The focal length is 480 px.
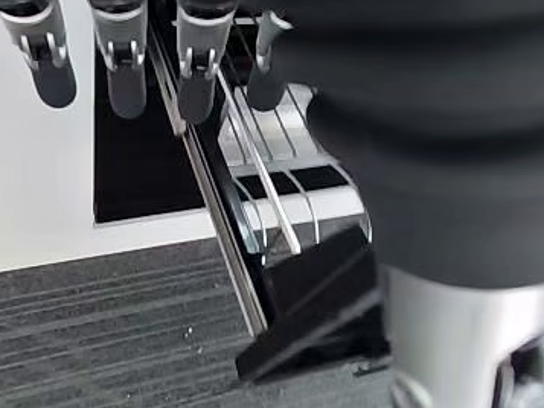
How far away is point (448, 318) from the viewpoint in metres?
0.08

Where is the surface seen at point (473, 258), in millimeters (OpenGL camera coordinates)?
(25, -7, -64)

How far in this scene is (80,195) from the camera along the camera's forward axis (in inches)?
23.03

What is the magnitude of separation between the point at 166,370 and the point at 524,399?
2.164 feet

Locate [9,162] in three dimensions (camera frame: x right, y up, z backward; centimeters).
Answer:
(-28.6, 4.7, -48.6)

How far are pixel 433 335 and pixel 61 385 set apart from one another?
26.77 inches

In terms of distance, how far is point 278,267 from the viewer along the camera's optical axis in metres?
0.28

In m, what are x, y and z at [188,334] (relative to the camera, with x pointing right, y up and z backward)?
(-0.131, -0.206, -0.729)

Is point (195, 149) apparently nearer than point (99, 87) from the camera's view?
Yes

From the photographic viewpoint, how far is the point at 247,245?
0.27 m

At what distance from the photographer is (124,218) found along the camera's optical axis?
67.0cm

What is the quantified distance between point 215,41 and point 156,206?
0.55 metres

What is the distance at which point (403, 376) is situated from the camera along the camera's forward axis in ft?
0.31

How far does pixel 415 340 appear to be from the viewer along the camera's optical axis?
0.285 ft

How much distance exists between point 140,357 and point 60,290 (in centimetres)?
16.6

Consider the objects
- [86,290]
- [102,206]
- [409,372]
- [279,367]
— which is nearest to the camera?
[409,372]

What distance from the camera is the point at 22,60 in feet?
1.27

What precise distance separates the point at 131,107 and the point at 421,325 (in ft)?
0.43

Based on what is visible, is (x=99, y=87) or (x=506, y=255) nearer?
(x=506, y=255)

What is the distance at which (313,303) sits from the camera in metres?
0.23

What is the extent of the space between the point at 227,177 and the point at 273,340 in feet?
0.33

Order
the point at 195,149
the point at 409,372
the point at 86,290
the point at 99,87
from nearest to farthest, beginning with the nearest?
the point at 409,372, the point at 195,149, the point at 99,87, the point at 86,290
